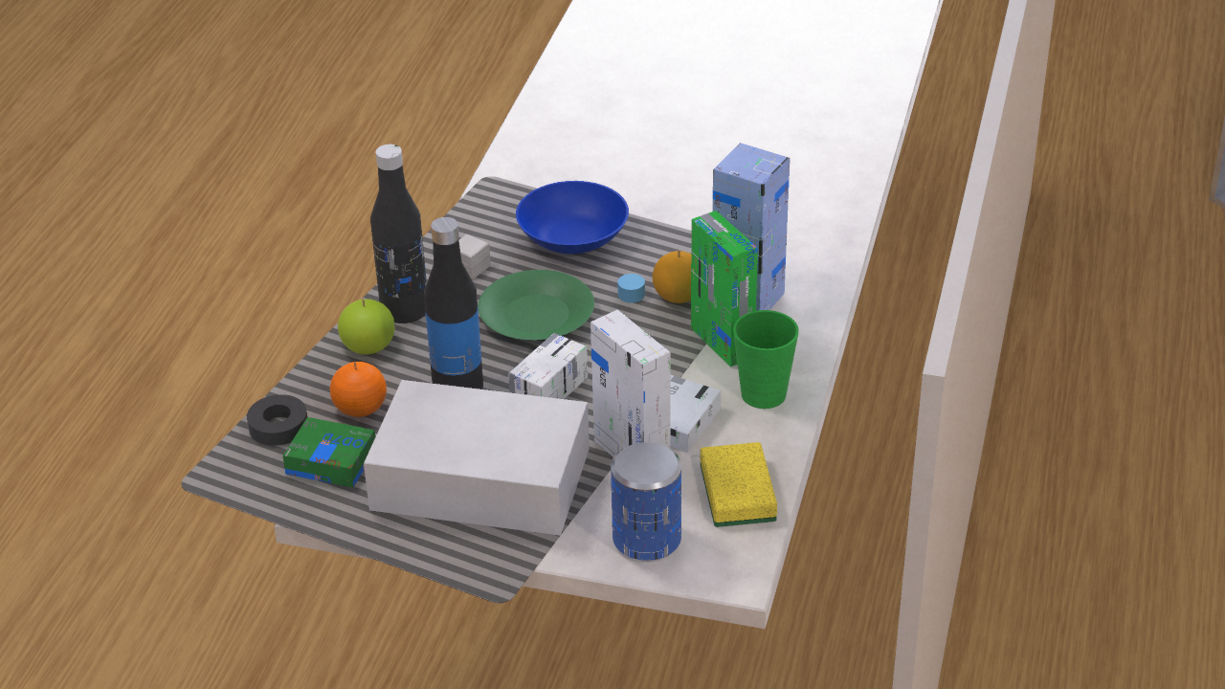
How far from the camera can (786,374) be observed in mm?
2367

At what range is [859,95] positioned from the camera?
9.613ft

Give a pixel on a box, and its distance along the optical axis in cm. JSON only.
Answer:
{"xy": [757, 211], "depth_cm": 242.3}

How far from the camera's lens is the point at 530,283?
257.2cm

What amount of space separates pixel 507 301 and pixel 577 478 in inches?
13.48

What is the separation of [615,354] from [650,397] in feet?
0.20

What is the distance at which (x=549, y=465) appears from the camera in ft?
7.27

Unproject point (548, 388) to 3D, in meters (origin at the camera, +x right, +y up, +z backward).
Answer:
(-0.073, -0.050, -2.370)

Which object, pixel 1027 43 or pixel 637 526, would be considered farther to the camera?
pixel 1027 43

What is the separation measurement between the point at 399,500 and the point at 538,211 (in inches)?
22.45

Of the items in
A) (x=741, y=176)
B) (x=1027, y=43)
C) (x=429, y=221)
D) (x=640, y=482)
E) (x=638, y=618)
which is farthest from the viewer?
(x=429, y=221)

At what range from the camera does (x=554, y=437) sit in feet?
7.38

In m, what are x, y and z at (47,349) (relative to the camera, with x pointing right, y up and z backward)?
(-0.951, -0.009, -3.477)

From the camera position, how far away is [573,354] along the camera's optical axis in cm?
240.0

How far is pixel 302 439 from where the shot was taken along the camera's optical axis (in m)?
2.32

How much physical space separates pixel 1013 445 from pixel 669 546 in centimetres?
119.4

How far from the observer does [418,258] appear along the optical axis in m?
2.49

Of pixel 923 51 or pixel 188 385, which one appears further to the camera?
pixel 188 385
